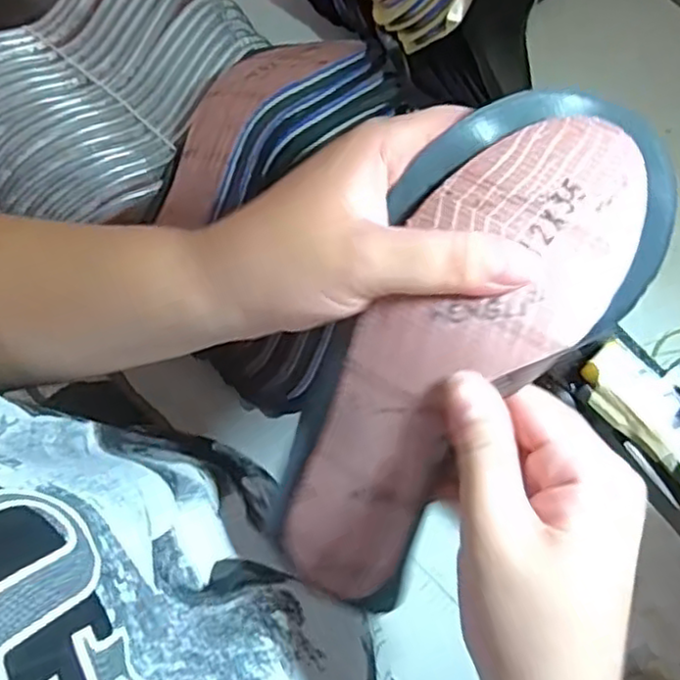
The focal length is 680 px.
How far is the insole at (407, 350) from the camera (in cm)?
26.8
